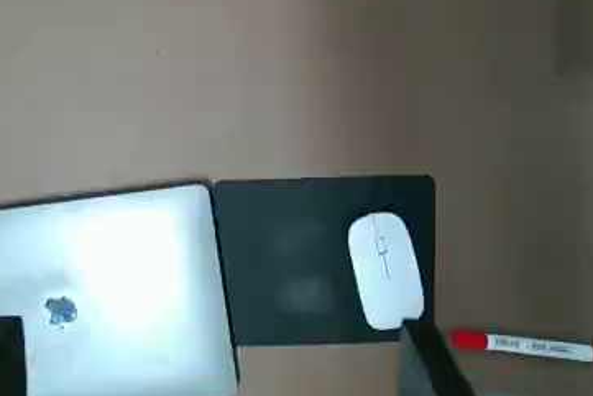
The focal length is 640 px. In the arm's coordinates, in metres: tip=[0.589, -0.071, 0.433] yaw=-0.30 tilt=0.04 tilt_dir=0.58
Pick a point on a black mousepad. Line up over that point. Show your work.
Black mousepad: pixel (283, 227)
Spot straight below the gripper: (239, 129)
Error right in the image: about 0.041 m
Error up in the image: about -0.093 m
Image right, in the arm's axes = (cos(yaw), sin(yaw)) = (cos(-0.30), sin(-0.30)) = (0.955, -0.296)
Image up, in the arm's axes = (-sin(yaw), cos(yaw)) = (0.296, 0.955)
Move = error right * image right + error up * image up = 0.041 * (0.955, -0.296) + (-0.093) * (0.296, 0.955) = (0.012, -0.101) m
New position = tip + move = (0.589, -0.071) + (0.012, -0.101) = (0.601, -0.172) m
Length of the move = sqrt(0.012^2 + (-0.101)^2) = 0.102 m
Lined up before moving (within 0.02 m)? 0.102 >= 0.02, so no
